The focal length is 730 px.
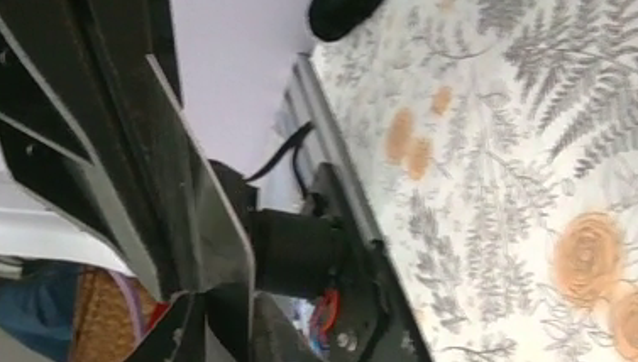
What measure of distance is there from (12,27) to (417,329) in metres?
0.322

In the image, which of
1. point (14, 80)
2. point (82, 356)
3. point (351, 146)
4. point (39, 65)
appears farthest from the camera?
point (82, 356)

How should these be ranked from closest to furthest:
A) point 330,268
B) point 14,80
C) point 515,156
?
1. point 14,80
2. point 515,156
3. point 330,268

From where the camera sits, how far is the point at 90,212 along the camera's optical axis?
19.2 cm

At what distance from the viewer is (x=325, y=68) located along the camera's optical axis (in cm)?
69.4

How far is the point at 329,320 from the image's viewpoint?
53.2cm

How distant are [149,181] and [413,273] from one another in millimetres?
305

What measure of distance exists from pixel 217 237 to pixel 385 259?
35.2cm

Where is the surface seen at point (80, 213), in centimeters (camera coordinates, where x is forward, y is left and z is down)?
(19.4, 6.5, 0.9)

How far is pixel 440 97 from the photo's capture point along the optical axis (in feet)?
1.531

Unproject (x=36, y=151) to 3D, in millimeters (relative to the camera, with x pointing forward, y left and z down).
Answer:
(208, 83, -9)

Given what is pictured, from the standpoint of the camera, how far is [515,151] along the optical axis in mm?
381

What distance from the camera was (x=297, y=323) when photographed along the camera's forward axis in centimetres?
60.3

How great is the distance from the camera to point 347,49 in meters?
0.650

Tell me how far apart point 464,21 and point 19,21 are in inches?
13.22

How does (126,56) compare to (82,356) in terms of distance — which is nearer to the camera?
(126,56)

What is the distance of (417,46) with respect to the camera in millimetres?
514

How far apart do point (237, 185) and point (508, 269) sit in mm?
216

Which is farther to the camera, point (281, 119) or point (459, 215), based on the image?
point (281, 119)

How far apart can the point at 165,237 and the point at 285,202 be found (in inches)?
22.47

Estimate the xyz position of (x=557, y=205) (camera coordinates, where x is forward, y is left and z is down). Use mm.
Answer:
(340, -105, 11)

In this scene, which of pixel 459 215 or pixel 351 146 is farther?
pixel 351 146

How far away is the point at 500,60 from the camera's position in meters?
0.411
